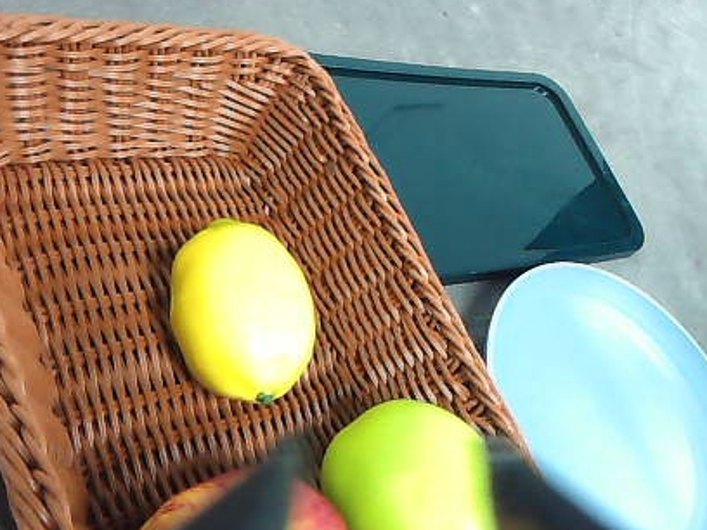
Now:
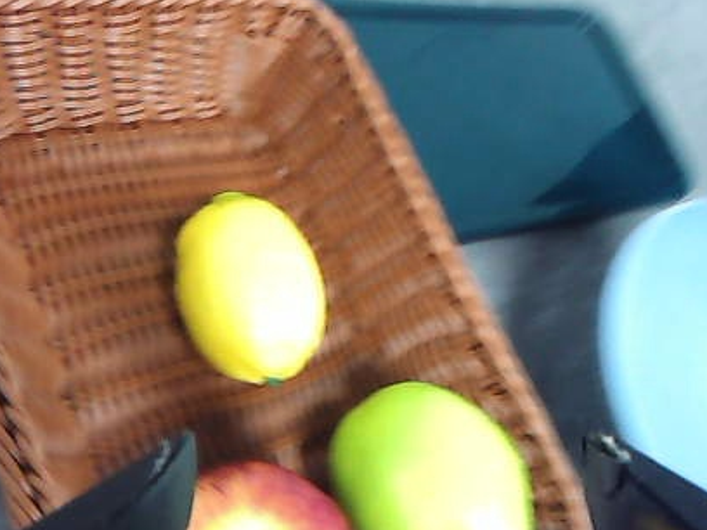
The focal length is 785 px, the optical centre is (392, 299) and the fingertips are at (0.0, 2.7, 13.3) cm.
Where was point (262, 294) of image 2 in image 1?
[259, 309]
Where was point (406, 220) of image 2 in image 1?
[390, 251]
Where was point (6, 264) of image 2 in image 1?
[6, 280]
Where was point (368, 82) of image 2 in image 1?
[351, 126]
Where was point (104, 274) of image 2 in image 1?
[97, 298]
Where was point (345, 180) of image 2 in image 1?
[330, 216]
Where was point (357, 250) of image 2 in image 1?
[342, 280]
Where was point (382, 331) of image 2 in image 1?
[367, 356]
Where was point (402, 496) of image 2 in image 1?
[398, 503]
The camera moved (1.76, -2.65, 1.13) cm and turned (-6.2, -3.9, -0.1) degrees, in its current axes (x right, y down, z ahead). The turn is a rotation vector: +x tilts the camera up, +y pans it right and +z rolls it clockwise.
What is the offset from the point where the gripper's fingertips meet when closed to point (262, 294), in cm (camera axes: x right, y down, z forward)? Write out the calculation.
In image 1: (259, 309)
Lens distortion: small
With the camera's turn undone = (259, 309) rotated by (6.2, 3.9, 0.1) degrees = (313, 224)
Shift in y = 224 - 294 = -70 px
Pixels from centre = 224 - 299 = -75 px
Depth = (focal length · move down - pixels from centre · move ahead) / shift = (785 · (-2.65) - (-75) · 1.13) / (-70) = (-2080.25 - (-84.75)) / (-70) = -1995.5 / (-70) = 28.5 cm
Right of the camera = (x - centre x) · depth / focal length = (262 - 392) · 28.5 / 785 = -4.7 cm
Down from the camera = (y - centre y) · depth / focal length = (294 - 299) · 28.5 / 785 = -0.2 cm
From the fingertips = (right, down, depth) - fingertips = (-4.7, -0.2, 28.5) - (0.0, 2.7, 13.3) = (-4.7, -2.9, 15.2) cm
Between the fingers? no
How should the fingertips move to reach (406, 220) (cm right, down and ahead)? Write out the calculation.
In image 1: (390, 251)
Lens distortion: small
With the camera's turn undone = (390, 251) rotated by (6.2, 3.9, 0.1) degrees = (444, 165)
Shift in y = 165 - 220 = -55 px
Pixels from centre = 165 - 299 = -134 px
Depth = (focal length · move down - pixels from centre · move ahead) / shift = (785 · (-2.65) - (-134) · 1.13) / (-55) = (-2080.25 - (-151.42)) / (-55) = -1928.83 / (-55) = 35.1 cm
Right of the camera = (x - centre x) · depth / focal length = (406 - 392) · 35.1 / 785 = 0.6 cm
Down from the camera = (y - centre y) · depth / focal length = (220 - 299) · 35.1 / 785 = -3.5 cm
From the fingertips = (right, down, depth) - fingertips = (0.6, -3.5, 35.1) - (0.0, 2.7, 13.3) = (0.6, -6.2, 21.8) cm
Between the fingers? no
